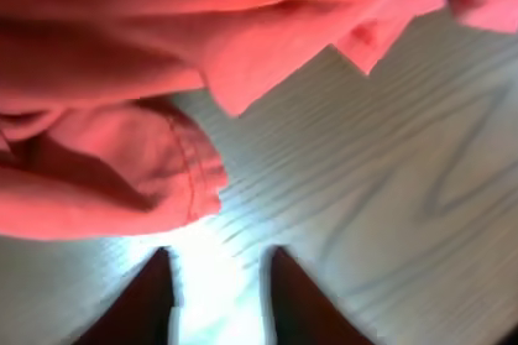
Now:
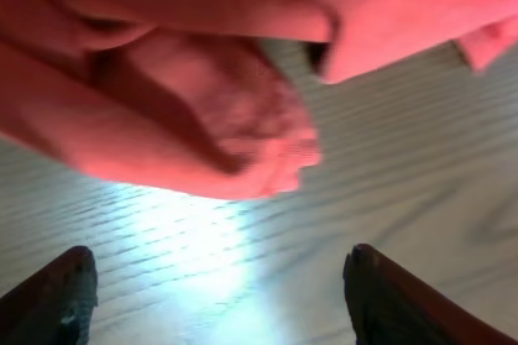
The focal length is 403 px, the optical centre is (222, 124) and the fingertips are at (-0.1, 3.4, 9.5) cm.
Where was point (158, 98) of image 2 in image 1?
[80, 164]
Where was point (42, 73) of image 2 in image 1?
out of view
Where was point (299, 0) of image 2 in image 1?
[171, 61]
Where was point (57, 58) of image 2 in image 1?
out of view
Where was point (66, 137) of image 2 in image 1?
[3, 214]
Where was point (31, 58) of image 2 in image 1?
out of view
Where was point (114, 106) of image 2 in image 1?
[39, 180]
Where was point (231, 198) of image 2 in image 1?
[160, 231]
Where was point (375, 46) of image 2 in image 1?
[244, 82]
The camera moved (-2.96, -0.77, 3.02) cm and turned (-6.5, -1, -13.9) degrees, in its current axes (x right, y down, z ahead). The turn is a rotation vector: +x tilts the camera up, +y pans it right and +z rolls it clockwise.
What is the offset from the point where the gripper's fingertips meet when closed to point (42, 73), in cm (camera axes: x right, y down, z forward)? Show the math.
Same point in image 1: out of view, so can't triangulate
Depth ≈ 10.6 cm
Right of the camera = (x - centre x) × depth / focal length = (42 - 222) × 10.6 / 403 = -4.7 cm
Down from the camera = (y - centre y) × depth / focal length = (73 - 124) × 10.6 / 403 = -1.3 cm
Offset = (right, down, depth) - fingertips = (-4.7, -1.3, 10.6) - (-0.1, 3.4, 9.5) = (-4.6, -4.7, 1.1) cm
Would the fingertips close on that exact spot? no
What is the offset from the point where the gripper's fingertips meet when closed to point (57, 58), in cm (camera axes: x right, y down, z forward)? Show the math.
Same point in image 1: out of view, so can't triangulate
Depth ≈ 11.0 cm
Right of the camera = (x - centre x) × depth / focal length = (57 - 222) × 11.0 / 403 = -4.5 cm
Down from the camera = (y - centre y) × depth / focal length = (58 - 124) × 11.0 / 403 = -1.8 cm
Offset = (right, down, depth) - fingertips = (-4.5, -1.8, 11.0) - (-0.1, 3.4, 9.5) = (-4.4, -5.2, 1.5) cm
Would the fingertips close on that exact spot? no
